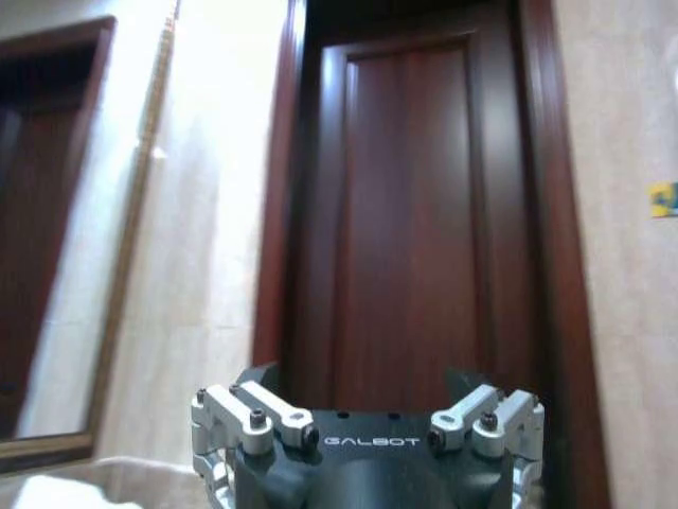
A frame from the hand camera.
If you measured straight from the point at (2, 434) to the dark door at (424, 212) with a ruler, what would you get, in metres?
1.362 meters

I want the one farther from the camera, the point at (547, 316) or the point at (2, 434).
The point at (2, 434)

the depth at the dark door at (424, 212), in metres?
1.024 meters

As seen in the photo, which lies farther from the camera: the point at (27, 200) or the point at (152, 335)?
The point at (27, 200)

